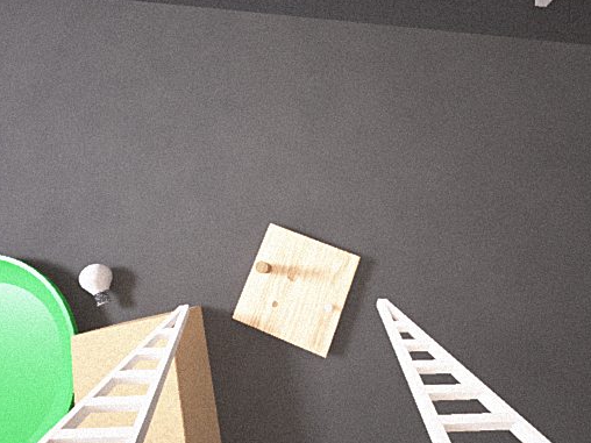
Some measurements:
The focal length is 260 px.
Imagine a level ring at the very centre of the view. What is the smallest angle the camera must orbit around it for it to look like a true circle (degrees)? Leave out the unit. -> 12
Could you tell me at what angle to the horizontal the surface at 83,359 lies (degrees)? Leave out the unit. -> 0
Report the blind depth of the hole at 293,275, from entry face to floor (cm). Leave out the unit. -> 0.5
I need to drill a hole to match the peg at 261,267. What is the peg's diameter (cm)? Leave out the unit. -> 1.2
